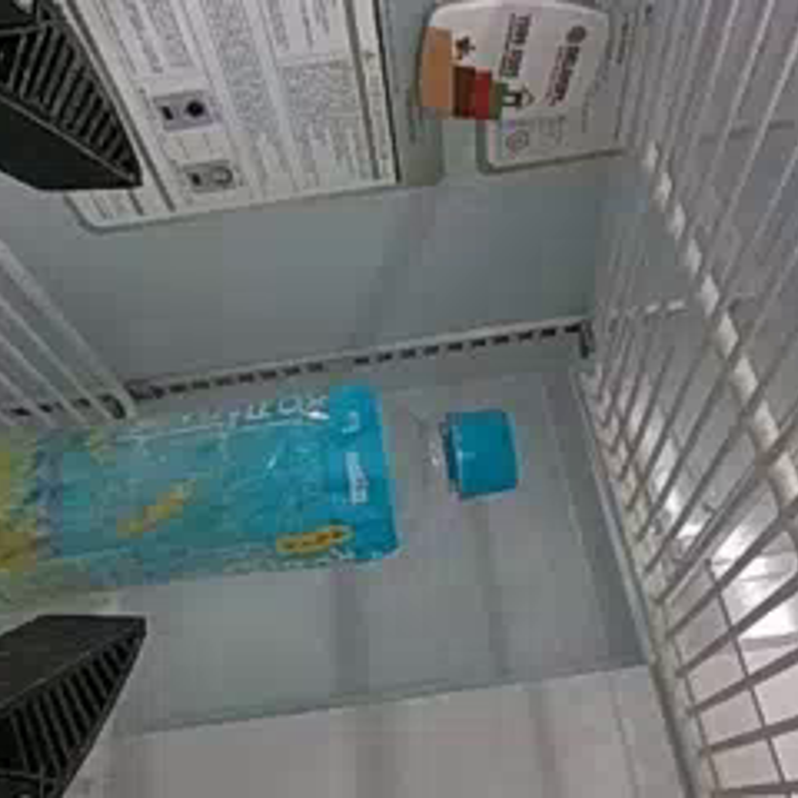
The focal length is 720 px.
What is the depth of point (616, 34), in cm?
27.2
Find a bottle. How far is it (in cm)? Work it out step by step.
Location: (284, 483)
Edge pixels: (203, 413), (226, 574)
Size in pixels = √((226 − 203)² + (574 − 413)²) = 163 px
Real size ≈ 5.5 cm
Distance = focal length × real size ÷ size in pixels = 720 × 5.5 ÷ 163 = 24.3 cm
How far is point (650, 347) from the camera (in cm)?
31.9
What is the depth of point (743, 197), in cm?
21.9
